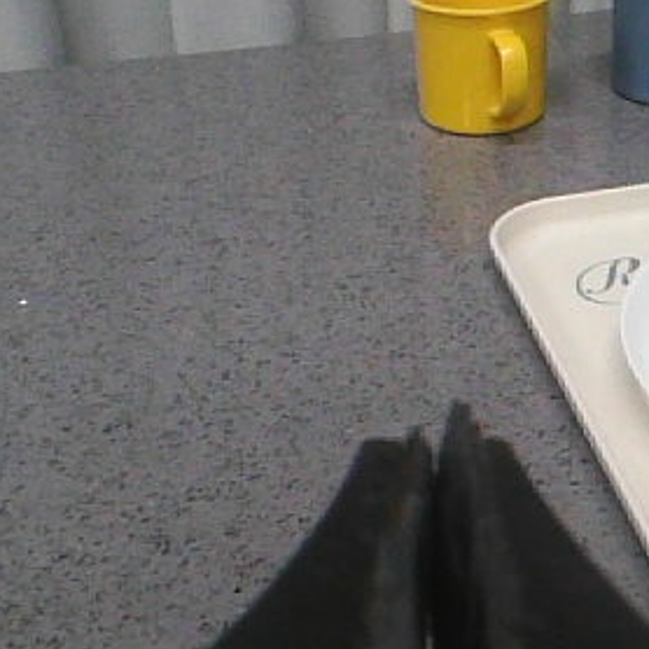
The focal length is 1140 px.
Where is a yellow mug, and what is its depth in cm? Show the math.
Location: (477, 10)
Opposite edges: (416, 50), (545, 50)
Span in pixels = 545 - 416 = 129 px
Actual span ~ 6.6 cm
Depth = focal length * actual span / span in pixels = 1140 * 6.6 / 129 = 58.3 cm
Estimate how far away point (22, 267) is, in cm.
48.5
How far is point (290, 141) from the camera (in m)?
0.594
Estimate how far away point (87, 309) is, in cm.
45.3
